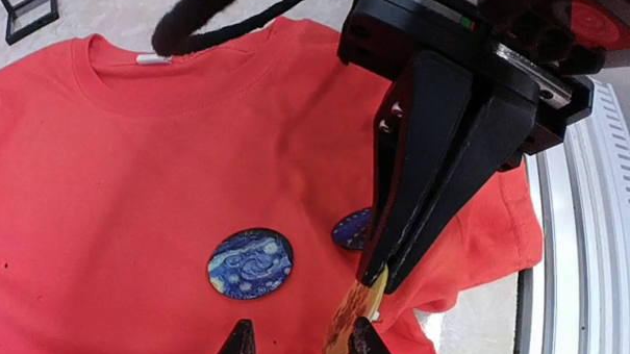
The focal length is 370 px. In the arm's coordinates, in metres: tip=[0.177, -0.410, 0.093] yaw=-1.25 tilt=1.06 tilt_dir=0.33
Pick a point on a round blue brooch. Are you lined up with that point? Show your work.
Round blue brooch: at (250, 262)
Spot straight below the gripper: (303, 351)
Error right in the image ≈ -0.028 m
Error up in the image ≈ 0.047 m
Image right, in the arm's axes = (cos(yaw), sin(yaw)) = (cos(-1.25), sin(-1.25)) = (0.315, -0.949)
Image up, in the arm's axes = (-sin(yaw), cos(yaw)) = (0.949, 0.315)
Move = error right * image right + error up * image up = -0.028 * (0.315, -0.949) + 0.047 * (0.949, 0.315) = (0.036, 0.041) m
Target = tip + move = (0.177, -0.410) + (0.036, 0.041) = (0.213, -0.369) m
Length of the move = sqrt(0.036^2 + 0.041^2) = 0.055 m
Lined up (within 0.02 m)? 0.055 >= 0.02, so no
